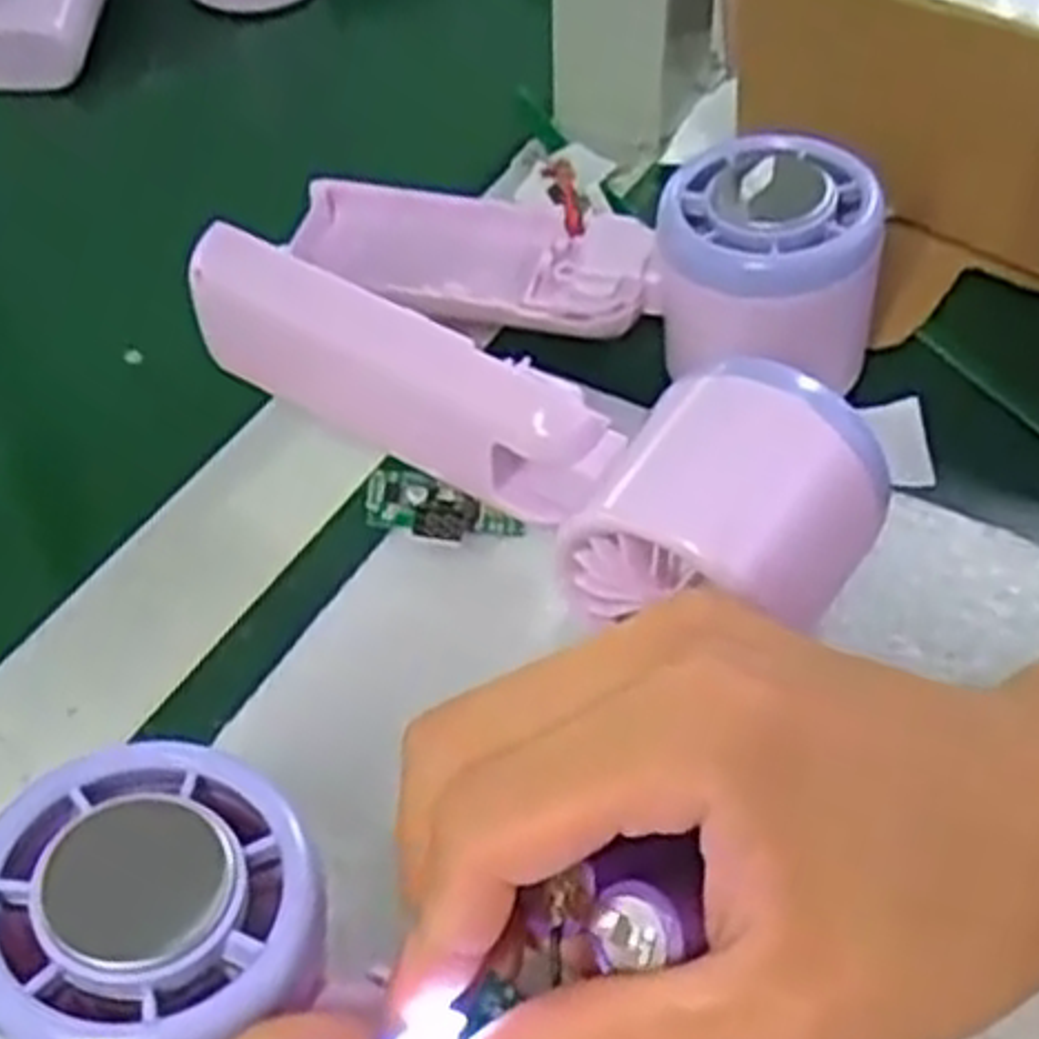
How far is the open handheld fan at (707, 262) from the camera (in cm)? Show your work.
Edge pixels: (302, 217), (881, 270)
Actual size ≈ 15.9 cm
Size in pixels = √((881 − 302)² + (270 − 217)²) = 581 px
Focal length ≈ 1370 px
Distance = focal length × actual size ÷ size in pixels = 1370 × 15.9 ÷ 581 = 37.5 cm
